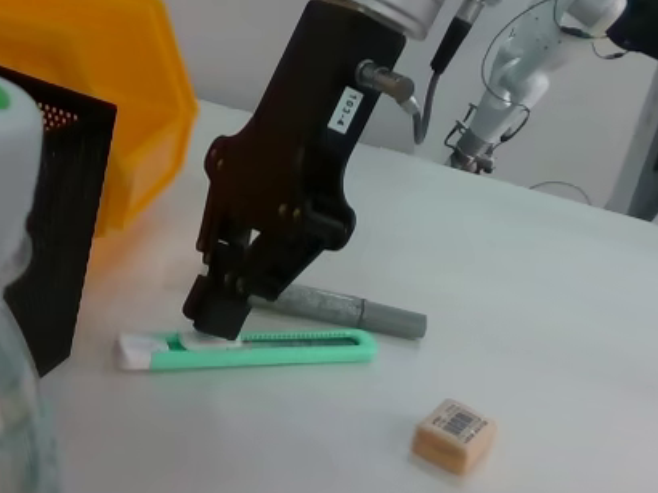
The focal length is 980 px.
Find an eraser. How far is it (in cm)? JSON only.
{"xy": [454, 435], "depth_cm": 37.9}
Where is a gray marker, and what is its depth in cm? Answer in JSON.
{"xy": [347, 309], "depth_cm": 47.4}
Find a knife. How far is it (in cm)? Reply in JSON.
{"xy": [273, 346], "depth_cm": 42.8}
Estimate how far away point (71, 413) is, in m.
0.365
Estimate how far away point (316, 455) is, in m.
0.370
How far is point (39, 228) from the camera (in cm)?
34.0
